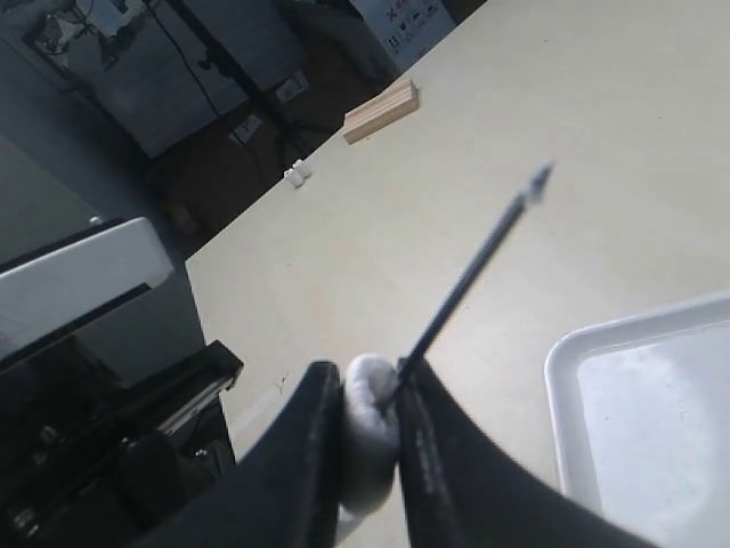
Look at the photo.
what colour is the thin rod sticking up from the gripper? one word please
black
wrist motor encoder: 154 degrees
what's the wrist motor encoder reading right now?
154 degrees
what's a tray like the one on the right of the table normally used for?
it's normally used for holding or carrying things.
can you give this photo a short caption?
gripper holding a thin dark rod over a table
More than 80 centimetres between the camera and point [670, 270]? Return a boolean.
False
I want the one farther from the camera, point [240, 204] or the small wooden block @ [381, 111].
Point [240, 204]
